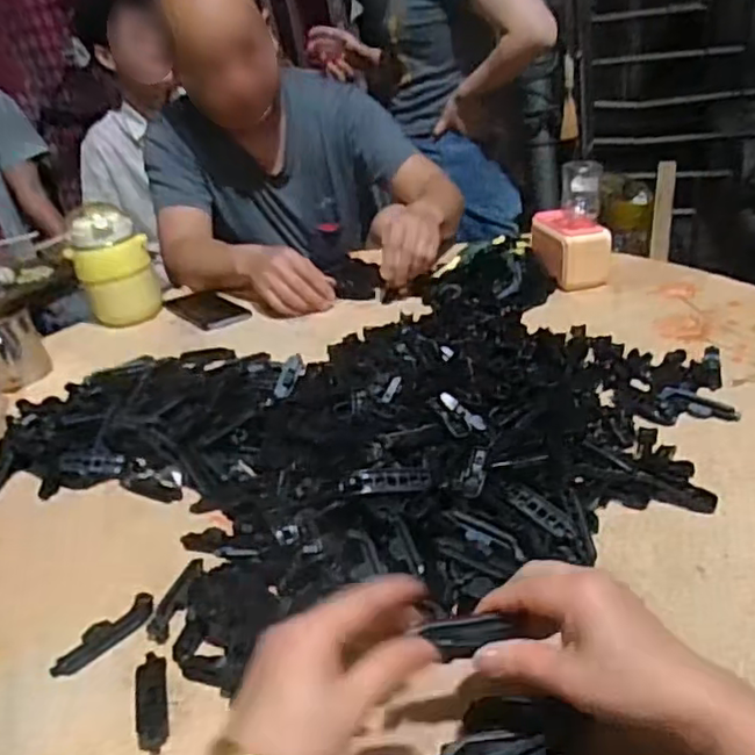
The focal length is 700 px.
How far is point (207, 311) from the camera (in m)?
1.05
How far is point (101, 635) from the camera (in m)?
0.49
